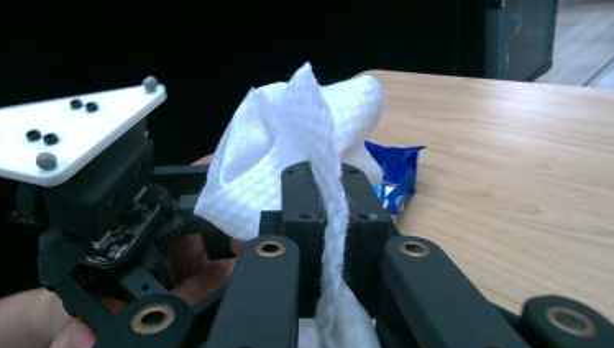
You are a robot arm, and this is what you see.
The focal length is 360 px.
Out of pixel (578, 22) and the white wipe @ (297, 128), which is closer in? the white wipe @ (297, 128)
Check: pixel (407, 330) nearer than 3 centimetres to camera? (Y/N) N
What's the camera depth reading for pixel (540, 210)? 30.5 centimetres
